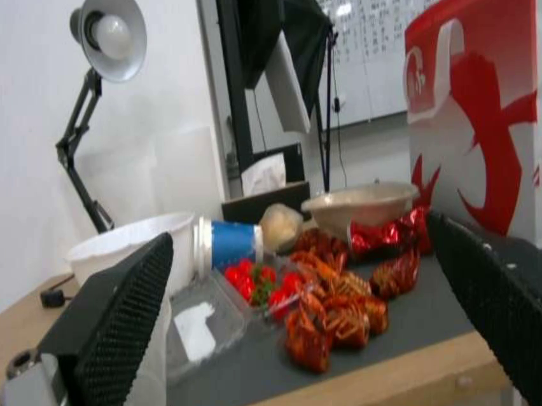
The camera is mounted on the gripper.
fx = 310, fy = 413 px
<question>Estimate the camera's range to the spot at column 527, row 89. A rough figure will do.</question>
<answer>15 inches</answer>
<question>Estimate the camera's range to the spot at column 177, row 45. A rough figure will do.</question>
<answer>33 inches</answer>
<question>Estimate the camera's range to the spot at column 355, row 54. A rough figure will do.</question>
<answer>106 inches</answer>
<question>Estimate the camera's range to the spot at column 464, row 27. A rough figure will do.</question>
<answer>18 inches</answer>
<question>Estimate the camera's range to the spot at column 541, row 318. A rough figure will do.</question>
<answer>3 inches</answer>
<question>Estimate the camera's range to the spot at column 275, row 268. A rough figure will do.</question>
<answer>19 inches</answer>
